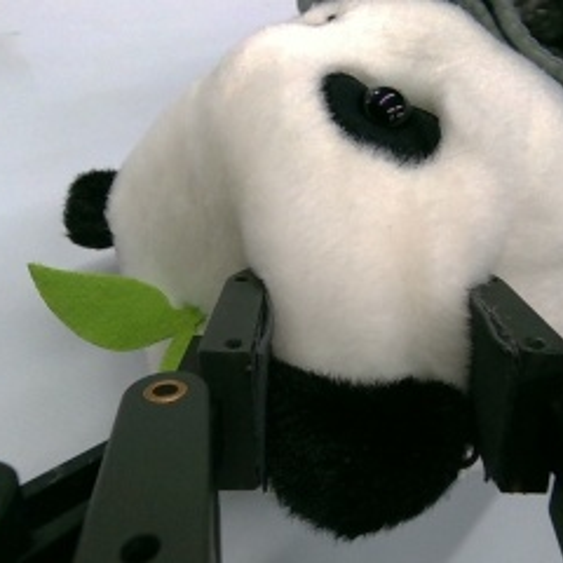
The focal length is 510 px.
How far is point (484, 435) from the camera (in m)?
0.08
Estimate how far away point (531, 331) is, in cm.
7.1
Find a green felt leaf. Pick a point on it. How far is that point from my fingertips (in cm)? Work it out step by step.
Where the fingertips would meet: pixel (360, 315), depth: about 11.4 cm
Green felt leaf: pixel (109, 308), depth: about 11.1 cm
Ahead = object depth - fingertip depth = 11.1 - 11.4 = -0.3 cm
Right of the fingertips: about -5.5 cm
Down from the fingertips: about -0.2 cm
Total distance = sqrt(ahead^2 + right^2 + down^2) = sqrt((-0.3)^2 + (-5.5)^2 + (-0.2)^2) = 5.5 cm
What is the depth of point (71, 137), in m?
0.21
